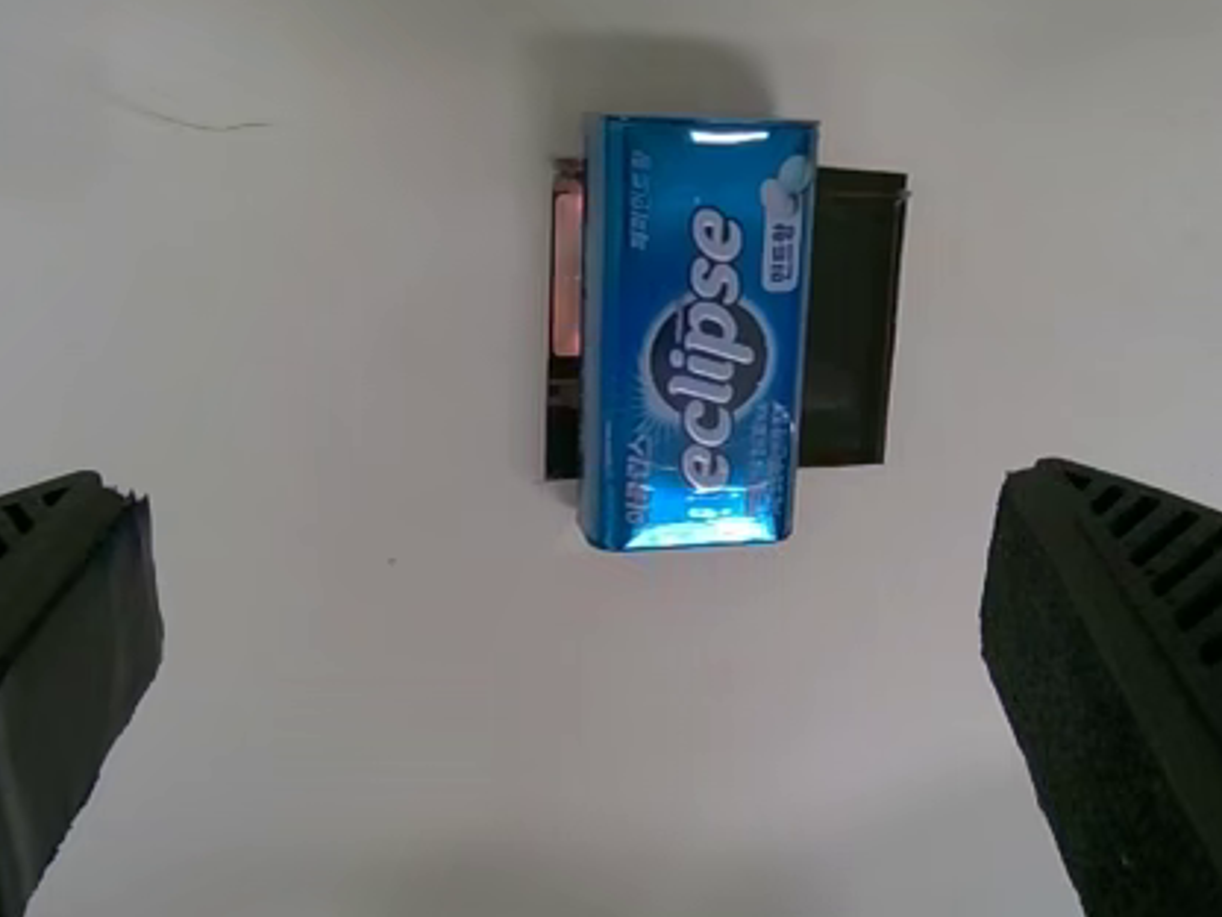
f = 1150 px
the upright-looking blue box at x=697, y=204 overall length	2.9 in
